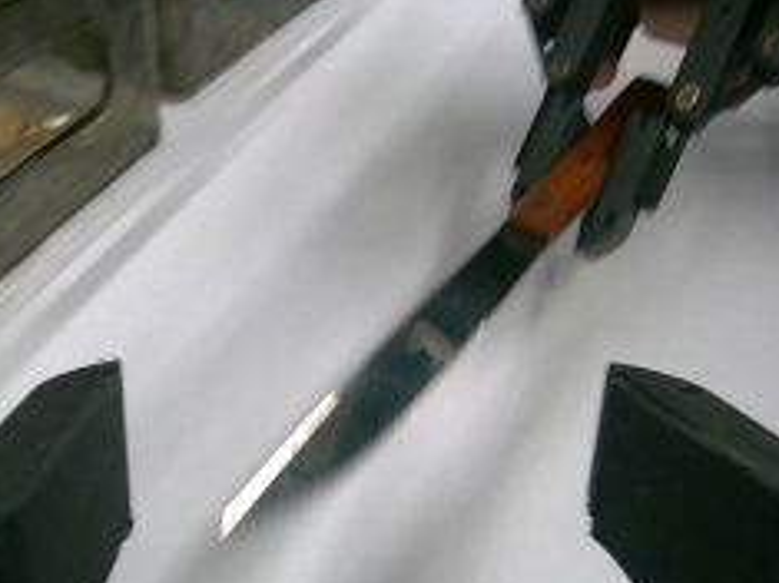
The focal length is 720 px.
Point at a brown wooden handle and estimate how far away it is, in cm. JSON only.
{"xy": [565, 190], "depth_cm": 19.6}
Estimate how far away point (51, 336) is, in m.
0.217
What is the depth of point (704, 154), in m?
0.311
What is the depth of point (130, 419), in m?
0.199
